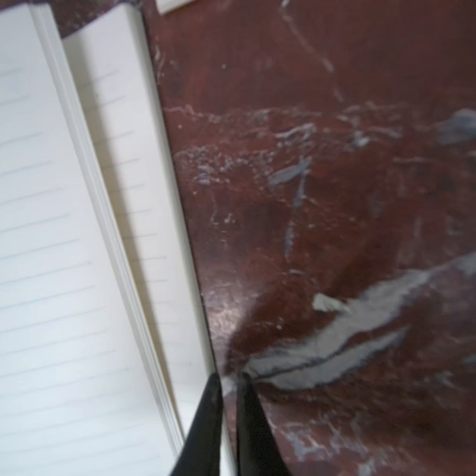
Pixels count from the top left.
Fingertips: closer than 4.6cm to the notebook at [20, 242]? no
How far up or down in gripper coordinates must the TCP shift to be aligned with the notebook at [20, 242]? up 4.4cm
